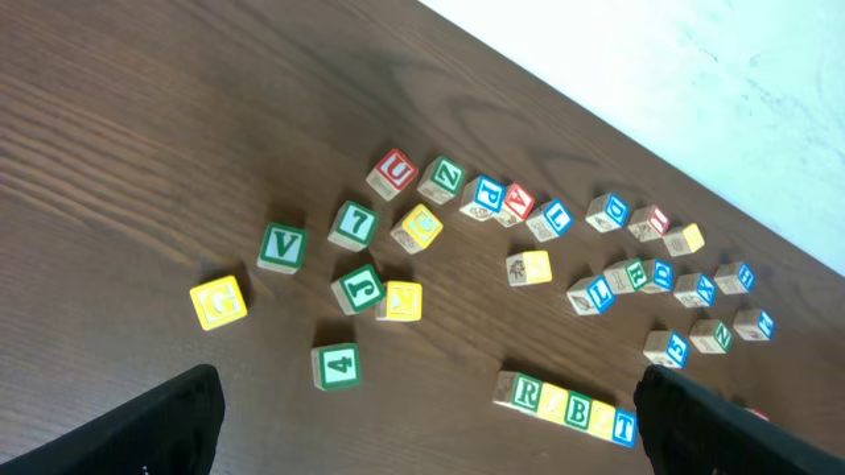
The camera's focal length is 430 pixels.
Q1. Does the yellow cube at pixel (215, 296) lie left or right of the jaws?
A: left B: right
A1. A

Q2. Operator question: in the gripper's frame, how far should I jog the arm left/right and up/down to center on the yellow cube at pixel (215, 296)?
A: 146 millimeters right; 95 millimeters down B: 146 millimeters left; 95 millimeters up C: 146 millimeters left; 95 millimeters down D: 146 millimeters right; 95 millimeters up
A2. C

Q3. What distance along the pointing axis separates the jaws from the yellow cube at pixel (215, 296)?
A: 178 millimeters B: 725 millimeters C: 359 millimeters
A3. A

